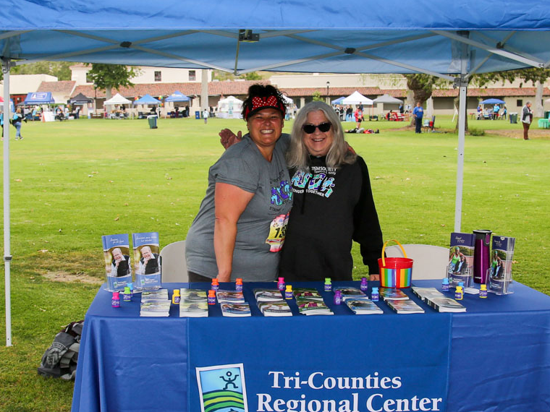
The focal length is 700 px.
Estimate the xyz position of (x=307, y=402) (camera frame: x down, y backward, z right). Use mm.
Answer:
(824, -3001, 136)

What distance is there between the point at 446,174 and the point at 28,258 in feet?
37.1

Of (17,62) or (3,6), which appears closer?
(3,6)

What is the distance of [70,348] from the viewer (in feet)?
15.3

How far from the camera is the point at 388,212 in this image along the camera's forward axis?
11.5 metres

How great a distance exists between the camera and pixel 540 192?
14033mm

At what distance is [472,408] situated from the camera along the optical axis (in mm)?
3076

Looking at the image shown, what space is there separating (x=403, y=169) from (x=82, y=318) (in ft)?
43.9

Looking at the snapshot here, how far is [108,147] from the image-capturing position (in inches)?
1035

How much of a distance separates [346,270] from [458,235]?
613 millimetres

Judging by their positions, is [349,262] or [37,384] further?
[37,384]

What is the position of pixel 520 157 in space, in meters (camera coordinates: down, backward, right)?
(-1.53, -22.16, 7.75)

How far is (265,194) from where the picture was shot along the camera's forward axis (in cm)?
347

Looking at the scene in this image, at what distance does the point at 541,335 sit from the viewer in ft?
10.0

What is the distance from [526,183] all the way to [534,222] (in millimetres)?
4972

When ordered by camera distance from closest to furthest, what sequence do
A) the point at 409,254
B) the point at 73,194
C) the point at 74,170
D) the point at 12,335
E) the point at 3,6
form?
the point at 3,6 < the point at 409,254 < the point at 12,335 < the point at 73,194 < the point at 74,170

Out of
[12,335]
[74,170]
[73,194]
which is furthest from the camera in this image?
[74,170]

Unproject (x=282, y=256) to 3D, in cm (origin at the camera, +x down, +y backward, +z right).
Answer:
(26, -369, 4)

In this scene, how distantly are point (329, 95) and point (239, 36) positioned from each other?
6583 centimetres

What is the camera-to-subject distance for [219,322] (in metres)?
2.92

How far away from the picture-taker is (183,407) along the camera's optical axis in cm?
297

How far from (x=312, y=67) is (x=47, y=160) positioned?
16756 millimetres

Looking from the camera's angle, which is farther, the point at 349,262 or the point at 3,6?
the point at 349,262
